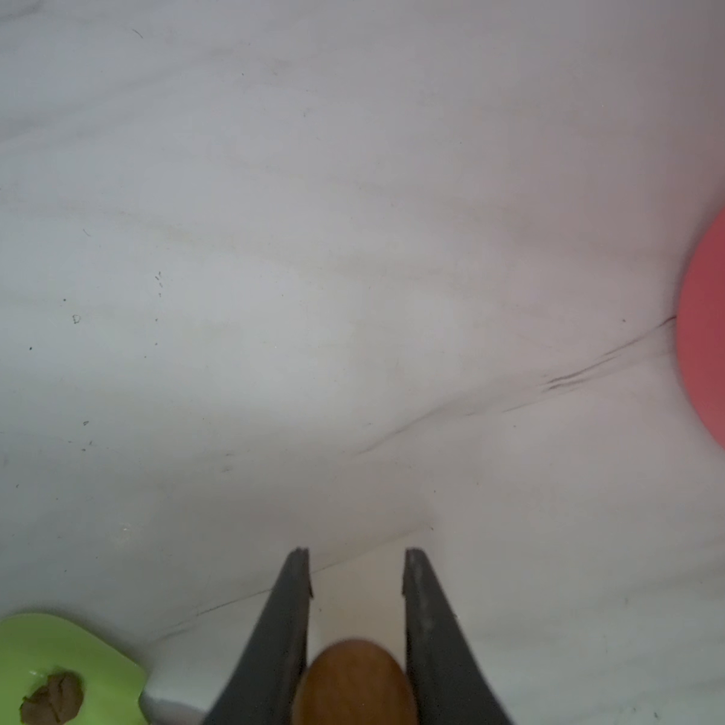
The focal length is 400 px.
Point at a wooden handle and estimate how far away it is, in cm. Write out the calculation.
Position in the image: (351, 688)
Opposite edges: (300, 682), (408, 682)
Apparent span = 408 - 300 = 108 px
Actual span ≈ 1.9 cm
Distance = focal length · actual span / apparent span = 400 · 1.9 / 108 = 7.0 cm
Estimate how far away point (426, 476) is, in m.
0.216
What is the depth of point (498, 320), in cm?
20.8
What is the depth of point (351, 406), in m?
0.214
